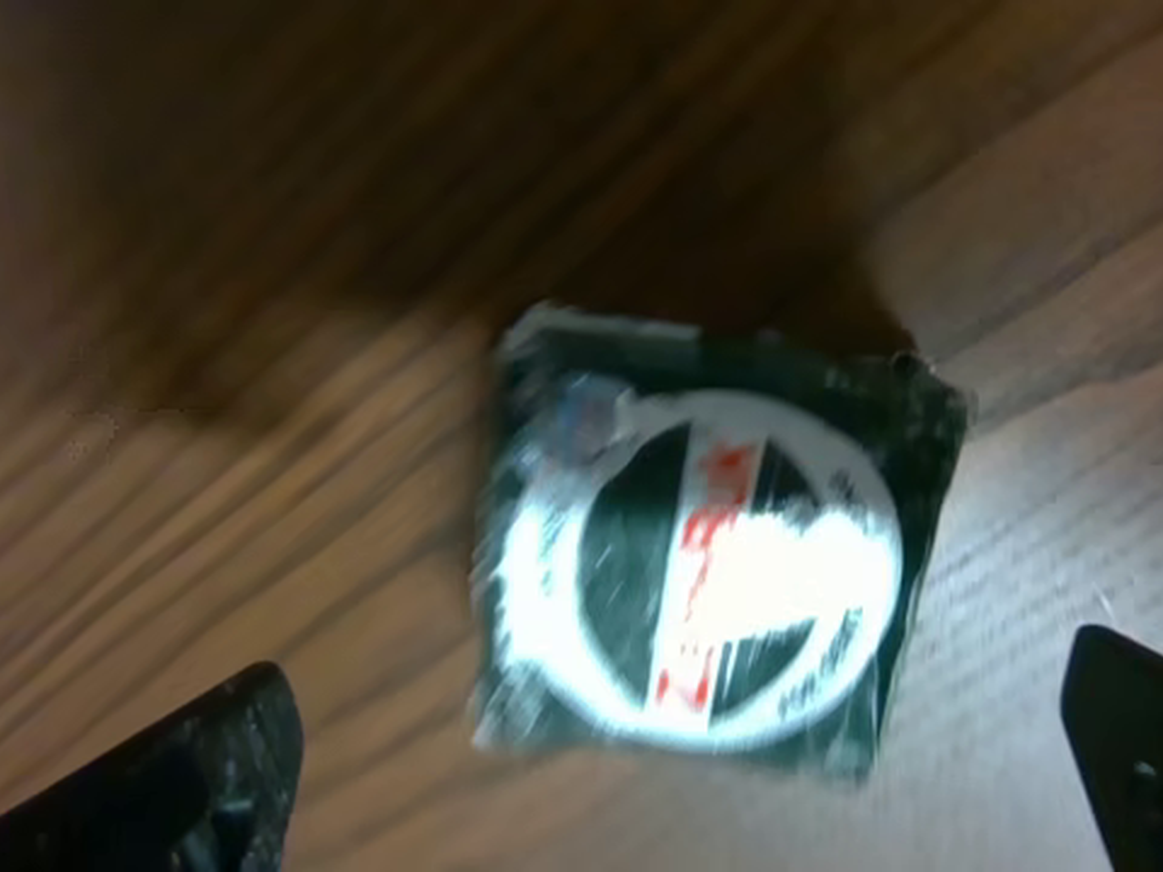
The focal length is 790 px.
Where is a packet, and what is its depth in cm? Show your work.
Pixel: (720, 483)
Edges: (483, 523), (924, 572)
Apparent span = √((924 − 483)² + (572 − 523)²) = 444 px
Actual span ≈ 6.2 cm
Depth = focal length × actual span ÷ apparent span = 790 × 6.2 ÷ 444 = 11.0 cm
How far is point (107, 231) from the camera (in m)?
0.118
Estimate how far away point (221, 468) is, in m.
0.131
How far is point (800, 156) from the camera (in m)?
0.113
